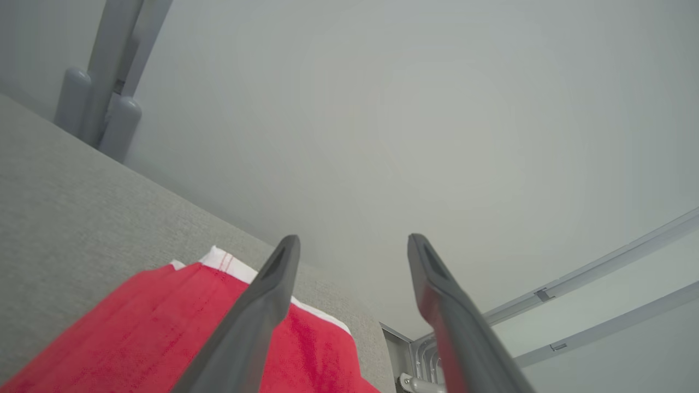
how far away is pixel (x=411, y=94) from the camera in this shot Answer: Pixel (x=411, y=94) sits about 425 millimeters away.
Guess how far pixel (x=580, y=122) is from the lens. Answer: That's 446 millimeters.
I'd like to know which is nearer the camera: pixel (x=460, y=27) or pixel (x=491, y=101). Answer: Pixel (x=460, y=27) is closer to the camera.
